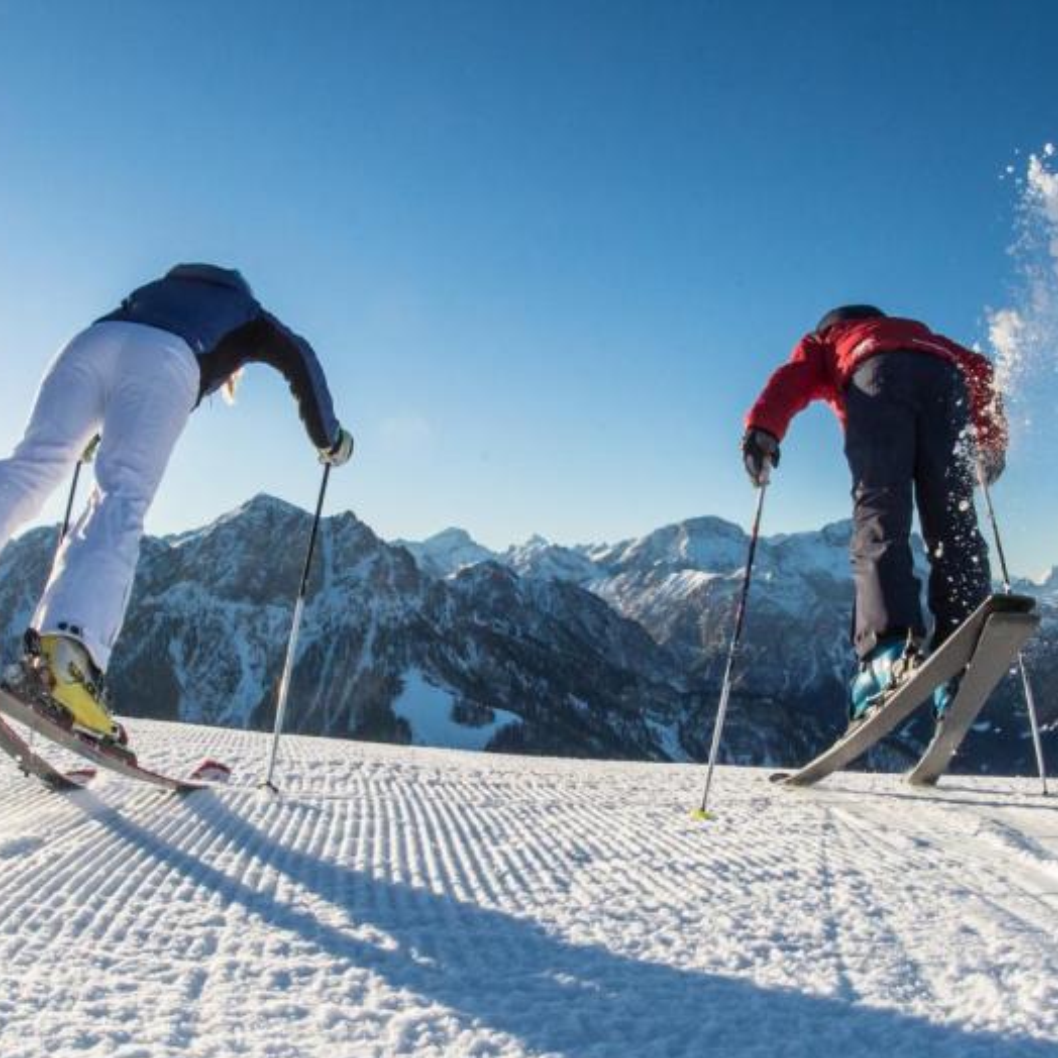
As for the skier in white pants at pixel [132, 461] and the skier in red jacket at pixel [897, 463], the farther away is the skier in red jacket.
